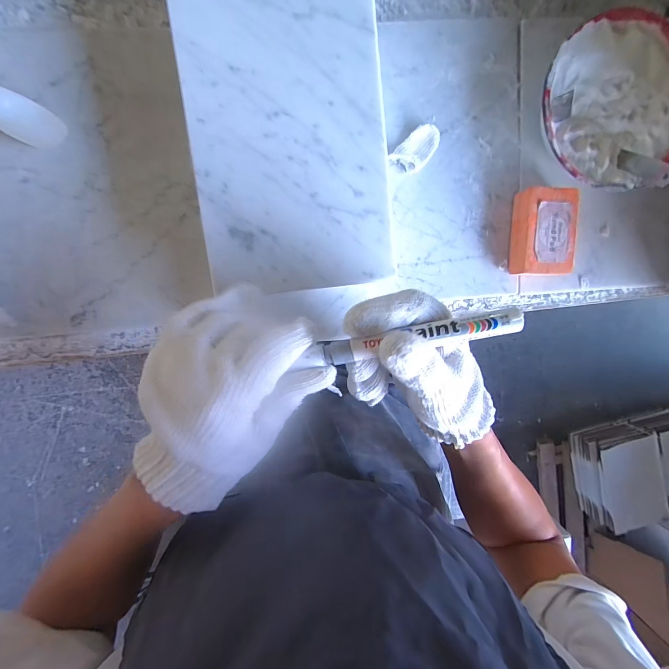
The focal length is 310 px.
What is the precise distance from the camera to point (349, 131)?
244 mm

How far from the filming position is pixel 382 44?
1.111 feet

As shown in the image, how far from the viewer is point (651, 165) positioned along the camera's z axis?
331 millimetres

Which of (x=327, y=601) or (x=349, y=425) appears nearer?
(x=327, y=601)

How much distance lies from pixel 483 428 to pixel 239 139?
28.6cm

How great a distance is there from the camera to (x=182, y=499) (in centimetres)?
18.5

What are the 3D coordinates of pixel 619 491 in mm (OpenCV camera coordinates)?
(1024, 564, 1113)

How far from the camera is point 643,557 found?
3.567 feet

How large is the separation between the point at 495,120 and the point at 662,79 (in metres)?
0.155

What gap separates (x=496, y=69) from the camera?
13.84 inches

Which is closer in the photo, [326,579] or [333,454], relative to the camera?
[326,579]

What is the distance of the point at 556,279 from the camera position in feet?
1.233

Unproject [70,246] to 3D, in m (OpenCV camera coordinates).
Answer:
(-0.288, -0.096, 0.337)

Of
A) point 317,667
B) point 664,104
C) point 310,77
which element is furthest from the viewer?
point 664,104

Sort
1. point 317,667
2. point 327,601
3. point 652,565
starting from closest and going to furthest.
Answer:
point 317,667 → point 327,601 → point 652,565

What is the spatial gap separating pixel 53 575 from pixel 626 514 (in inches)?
63.43

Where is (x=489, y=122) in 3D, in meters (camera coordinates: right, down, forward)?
(0.178, -0.244, 0.356)

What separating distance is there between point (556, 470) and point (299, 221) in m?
1.455

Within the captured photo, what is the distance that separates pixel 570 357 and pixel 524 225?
125.8 centimetres

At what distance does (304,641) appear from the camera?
13.5 cm

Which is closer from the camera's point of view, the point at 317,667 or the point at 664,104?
the point at 317,667

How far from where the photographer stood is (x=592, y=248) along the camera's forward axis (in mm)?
386

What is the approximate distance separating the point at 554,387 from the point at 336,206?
4.761 ft
